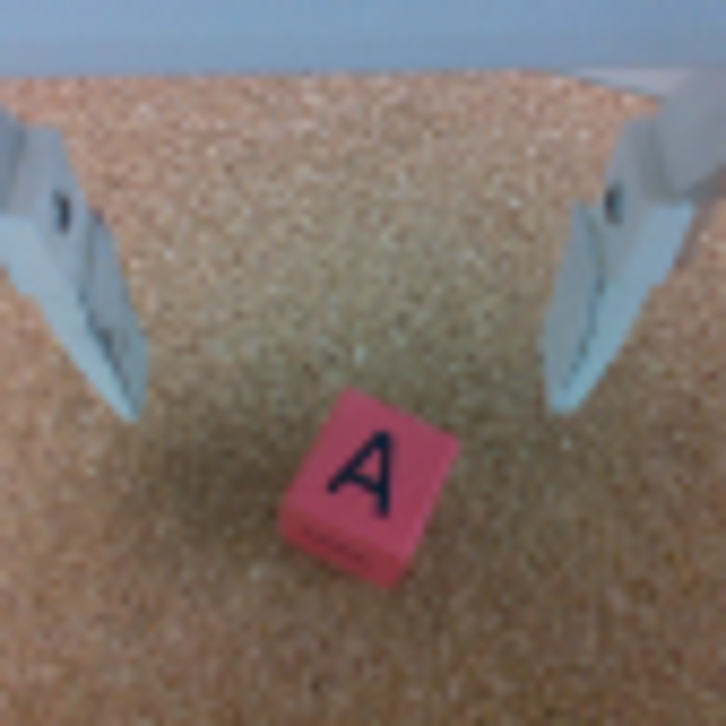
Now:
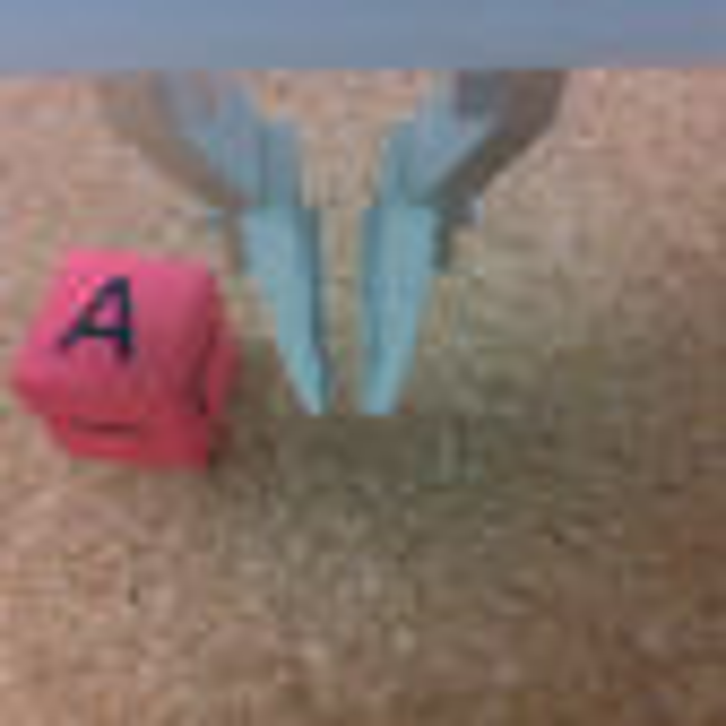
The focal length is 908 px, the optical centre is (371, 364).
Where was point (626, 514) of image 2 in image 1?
out of view
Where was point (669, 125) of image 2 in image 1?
out of view
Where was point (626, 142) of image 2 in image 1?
out of view
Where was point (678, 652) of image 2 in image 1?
out of view
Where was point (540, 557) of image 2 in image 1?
out of view
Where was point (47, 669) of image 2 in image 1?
out of view
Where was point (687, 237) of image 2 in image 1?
out of view
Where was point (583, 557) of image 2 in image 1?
out of view
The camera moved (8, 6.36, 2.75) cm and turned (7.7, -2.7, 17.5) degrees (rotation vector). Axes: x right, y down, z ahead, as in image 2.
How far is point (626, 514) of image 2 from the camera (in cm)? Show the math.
Same point in image 1: out of view, so can't triangulate
Depth ≈ 19.8 cm
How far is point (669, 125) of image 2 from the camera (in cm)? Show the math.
Same point in image 1: out of view, so can't triangulate
Depth ≈ 26.5 cm
